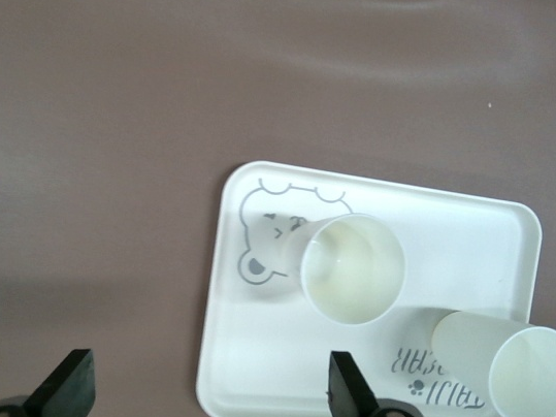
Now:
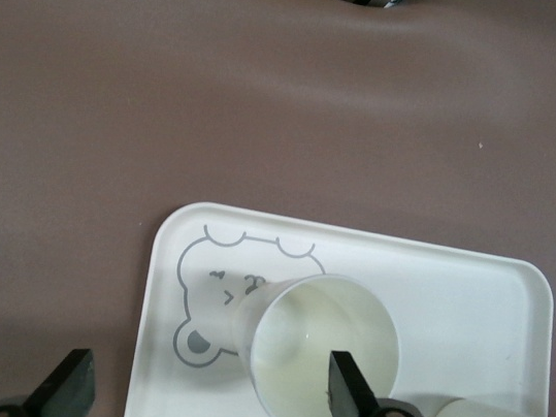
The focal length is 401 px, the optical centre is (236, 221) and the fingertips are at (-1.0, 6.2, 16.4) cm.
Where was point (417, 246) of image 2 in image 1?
[429, 192]
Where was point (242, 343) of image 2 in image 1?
[292, 264]
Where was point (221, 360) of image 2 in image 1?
[273, 280]
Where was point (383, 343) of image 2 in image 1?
[395, 266]
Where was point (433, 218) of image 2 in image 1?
[445, 168]
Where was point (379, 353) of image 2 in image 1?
[392, 273]
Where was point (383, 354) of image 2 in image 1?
[395, 274]
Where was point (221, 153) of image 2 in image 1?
[271, 120]
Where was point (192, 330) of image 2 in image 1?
[251, 258]
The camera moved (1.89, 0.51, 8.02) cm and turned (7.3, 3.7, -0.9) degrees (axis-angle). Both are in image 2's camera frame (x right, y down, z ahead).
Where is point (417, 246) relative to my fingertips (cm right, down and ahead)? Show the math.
Same point in image 1: (429, 192)
Lens distortion: small
With the camera's turn undone = (429, 192) rotated by (-7.3, -3.7, 0.9) degrees = (398, 246)
Disparity in x = 398 − 417 = -19 px
Pixels from centre = 398 − 236 = 162 px
Depth = (focal length × move right − pixels from centre × move ahead) ÷ disparity = (401 × 1.89 − 162 × 8.02) ÷ (-19) = (757.89 − 1299.24) ÷ (-19) = -541.35 ÷ (-19) = 28.5 cm
Right of the camera = (x − centre x) × depth ÷ focal length = (417 − 236) × 28.5 ÷ 401 = 12.9 cm
Down from the camera = (y − centre y) × depth ÷ focal length = (246 − 221) × 28.5 ÷ 401 = 1.8 cm
Offset = (right, down, depth) − fingertips = (12.9, 1.8, 28.5) − (-1.0, 6.2, 16.4) = (13.9, -4.4, 12.1) cm
Would closing now pinch that exact spot? no
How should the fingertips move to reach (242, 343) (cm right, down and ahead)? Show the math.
Same point in image 1: (292, 264)
Lens distortion: small
With the camera's turn undone = (292, 264) rotated by (-7.3, -3.7, 0.9) degrees = (266, 317)
Disparity in y = 317 − 343 = -26 px
Pixels from centre = 317 − 221 = 96 px
Depth = (focal length × move down − pixels from centre × move ahead) ÷ disparity = (401 × 0.51 − 96 × 8.02) ÷ (-26) = (204.51 − 769.92) ÷ (-26) = -565.41 ÷ (-26) = 21.7 cm
Right of the camera = (x − centre x) × depth ÷ focal length = (242 − 236) × 21.7 ÷ 401 = 0.3 cm
Down from the camera = (y − centre y) × depth ÷ focal length = (343 − 221) × 21.7 ÷ 401 = 6.6 cm
Offset = (right, down, depth) − fingertips = (0.3, 6.6, 21.7) − (-1.0, 6.2, 16.4) = (1.3, 0.4, 5.3) cm
Would closing now pinch that exact spot? no
